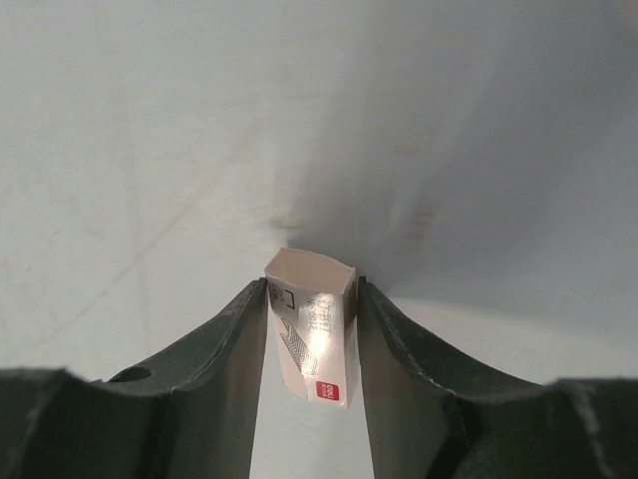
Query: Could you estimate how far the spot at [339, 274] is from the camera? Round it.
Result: 14 cm
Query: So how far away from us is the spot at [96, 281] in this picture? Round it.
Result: 21 cm
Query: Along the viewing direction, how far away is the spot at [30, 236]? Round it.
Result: 21 cm
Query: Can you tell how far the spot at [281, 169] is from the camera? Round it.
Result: 14 cm
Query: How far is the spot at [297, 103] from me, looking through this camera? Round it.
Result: 13 cm
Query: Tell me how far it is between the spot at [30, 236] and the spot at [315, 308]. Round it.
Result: 17 cm
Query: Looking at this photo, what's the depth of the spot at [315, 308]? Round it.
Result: 14 cm
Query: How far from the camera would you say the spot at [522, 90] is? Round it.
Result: 11 cm
